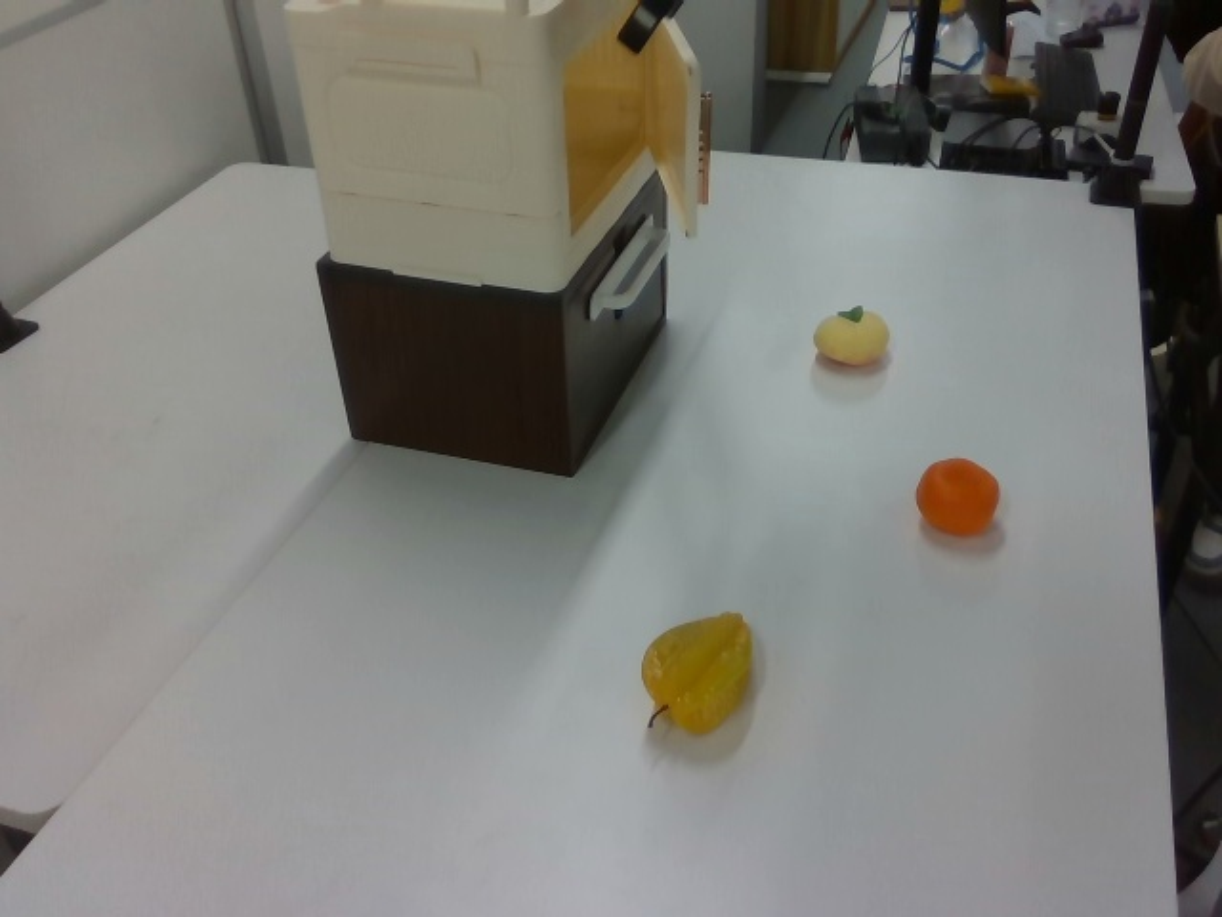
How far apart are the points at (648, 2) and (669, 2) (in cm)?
1.6
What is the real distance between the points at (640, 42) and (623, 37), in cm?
1.4
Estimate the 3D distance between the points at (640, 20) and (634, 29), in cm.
0.9
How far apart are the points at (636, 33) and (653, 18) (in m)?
0.019
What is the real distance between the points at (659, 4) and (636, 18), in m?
0.032
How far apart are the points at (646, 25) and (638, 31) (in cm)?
0.8
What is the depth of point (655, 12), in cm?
86.9
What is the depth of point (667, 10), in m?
0.863
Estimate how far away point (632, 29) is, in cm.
89.8
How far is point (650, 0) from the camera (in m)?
0.863
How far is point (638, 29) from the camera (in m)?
0.897
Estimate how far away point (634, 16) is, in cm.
89.9
